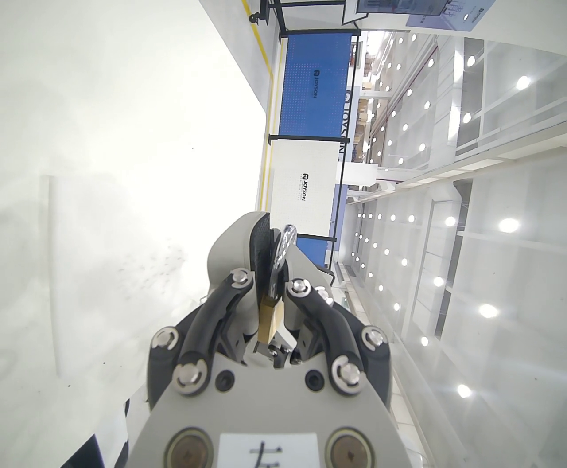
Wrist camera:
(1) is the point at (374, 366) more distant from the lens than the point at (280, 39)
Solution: no
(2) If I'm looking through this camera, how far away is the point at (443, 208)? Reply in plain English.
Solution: The depth at the point at (443, 208) is 4.54 metres.
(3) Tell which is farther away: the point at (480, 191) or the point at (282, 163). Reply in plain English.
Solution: Given the point at (480, 191) and the point at (282, 163), the farther one from the lens is the point at (480, 191).
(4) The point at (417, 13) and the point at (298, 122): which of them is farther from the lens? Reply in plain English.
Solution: As for the point at (417, 13) and the point at (298, 122), the farther away is the point at (298, 122).
